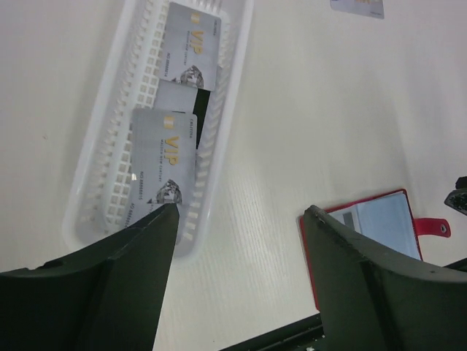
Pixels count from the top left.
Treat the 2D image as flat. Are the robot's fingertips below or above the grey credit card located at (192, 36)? In the 2D image, the robot's fingertips are below the grey credit card located at (192, 36).
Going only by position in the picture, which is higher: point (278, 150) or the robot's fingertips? Point (278, 150) is higher in the picture.
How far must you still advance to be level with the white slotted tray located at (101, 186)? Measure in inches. 2.7 in in the pointing direction.
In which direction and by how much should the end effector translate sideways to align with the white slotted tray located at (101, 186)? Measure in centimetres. 12.0 cm to the left, roughly.
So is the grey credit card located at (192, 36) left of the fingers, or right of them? The answer is left.
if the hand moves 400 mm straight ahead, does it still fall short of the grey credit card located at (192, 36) No
